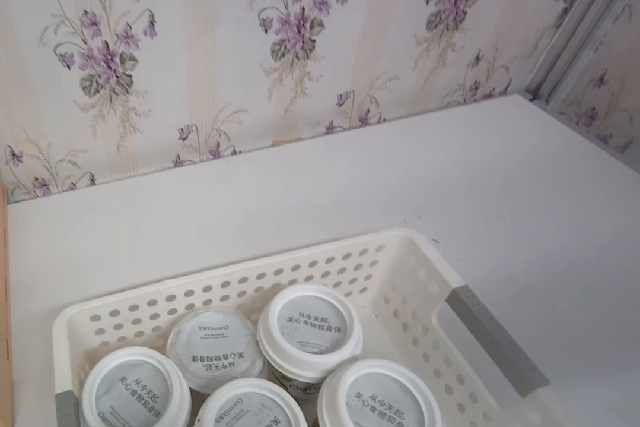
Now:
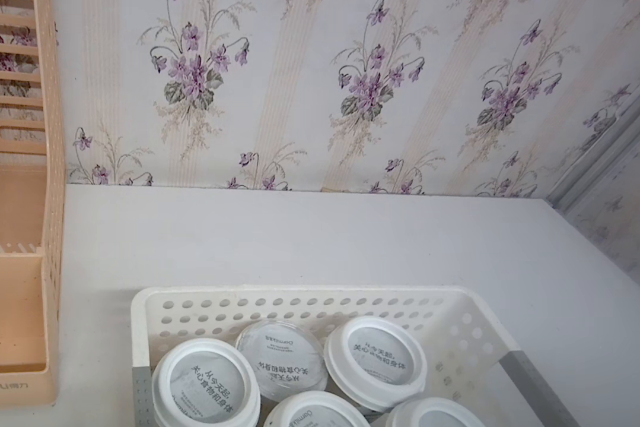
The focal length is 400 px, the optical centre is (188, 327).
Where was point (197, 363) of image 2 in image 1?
[123, 373]
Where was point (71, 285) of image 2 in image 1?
[20, 310]
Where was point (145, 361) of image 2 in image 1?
[66, 385]
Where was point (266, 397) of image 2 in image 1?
[198, 392]
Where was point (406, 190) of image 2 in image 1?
[365, 122]
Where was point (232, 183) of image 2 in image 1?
[177, 161]
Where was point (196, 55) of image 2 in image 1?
[102, 41]
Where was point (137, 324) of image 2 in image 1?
[59, 348]
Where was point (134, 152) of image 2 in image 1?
[68, 155]
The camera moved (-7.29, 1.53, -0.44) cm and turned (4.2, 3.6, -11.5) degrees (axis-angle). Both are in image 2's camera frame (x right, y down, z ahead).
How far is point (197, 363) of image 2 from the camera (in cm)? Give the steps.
Same point in image 1: (123, 373)
Lens distortion: small
Without the rotation = (123, 373) rotated by (-4.2, -3.6, 11.5) degrees = (85, 387)
Shift in x = 85 - 197 = -112 px
Pixels from centre = 85 - 188 = -103 px
Depth = (focal length * move right - pixels from centre * move ahead) / shift = (400 * (-7.29) - (-103) * (-0.44)) / (-112) = (-2916 - 45.32) / (-112) = -2961.32 / (-112) = 26.4 cm
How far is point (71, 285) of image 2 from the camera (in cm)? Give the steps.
Same point in image 1: (20, 310)
Lens distortion: small
Without the rotation = (20, 310) rotated by (-4.2, -3.6, 11.5) degrees = (-6, 303)
Shift in x = -6 - 71 = -77 px
Pixels from centre = -6 - 188 = -194 px
Depth = (focal length * move right - pixels from centre * move ahead) / shift = (400 * (-7.29) - (-194) * (-0.44)) / (-77) = (-2916 - 85.36) / (-77) = -3001.36 / (-77) = 39.0 cm
